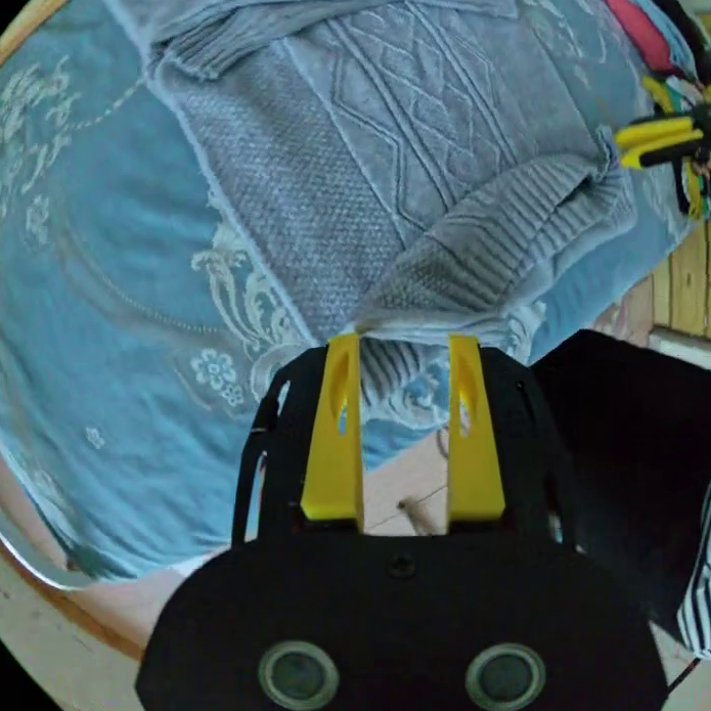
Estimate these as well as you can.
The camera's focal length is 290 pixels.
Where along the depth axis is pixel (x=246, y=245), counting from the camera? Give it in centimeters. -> About 26 cm.
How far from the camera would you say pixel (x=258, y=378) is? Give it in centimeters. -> About 29 cm.
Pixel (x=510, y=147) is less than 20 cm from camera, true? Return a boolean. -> False
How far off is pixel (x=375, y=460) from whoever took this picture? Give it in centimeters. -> About 34 cm.
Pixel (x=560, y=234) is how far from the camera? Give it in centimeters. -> About 27 cm.
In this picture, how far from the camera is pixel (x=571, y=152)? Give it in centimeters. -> About 28 cm.
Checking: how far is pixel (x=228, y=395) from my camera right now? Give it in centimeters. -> About 29 cm.
